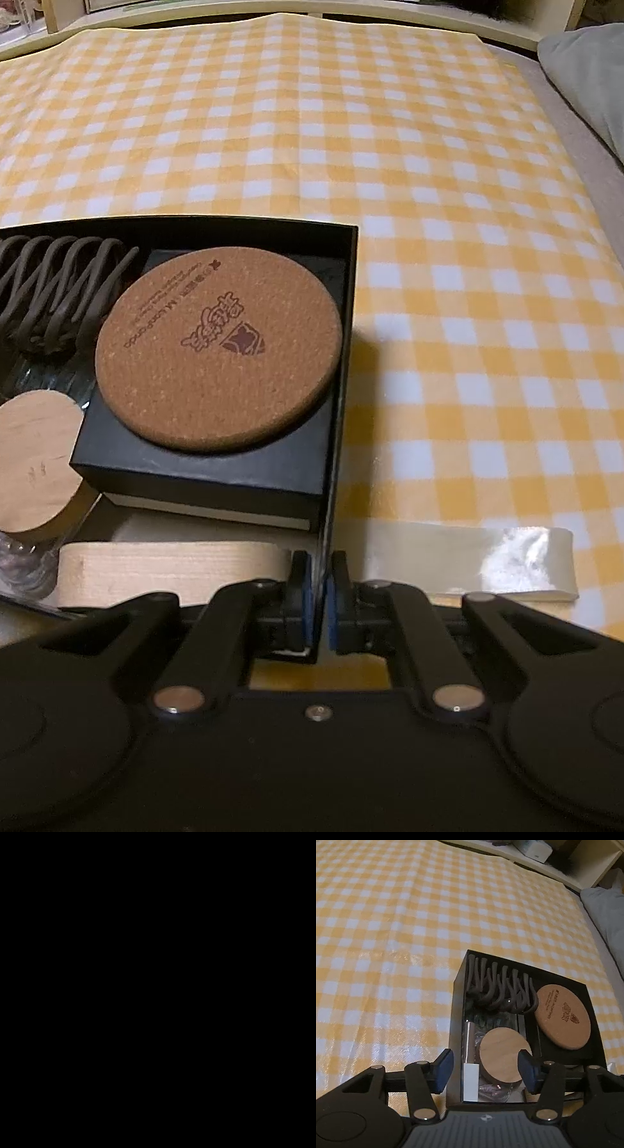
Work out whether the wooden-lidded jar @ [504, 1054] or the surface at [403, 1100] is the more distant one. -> The wooden-lidded jar @ [504, 1054]
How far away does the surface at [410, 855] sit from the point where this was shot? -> 395 mm
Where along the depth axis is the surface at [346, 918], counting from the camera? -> 278 mm
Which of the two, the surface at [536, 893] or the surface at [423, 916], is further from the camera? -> The surface at [536, 893]
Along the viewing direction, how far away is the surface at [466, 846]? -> 525 mm
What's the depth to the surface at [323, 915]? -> 263 mm
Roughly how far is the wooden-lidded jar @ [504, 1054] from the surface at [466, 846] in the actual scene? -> 609 mm
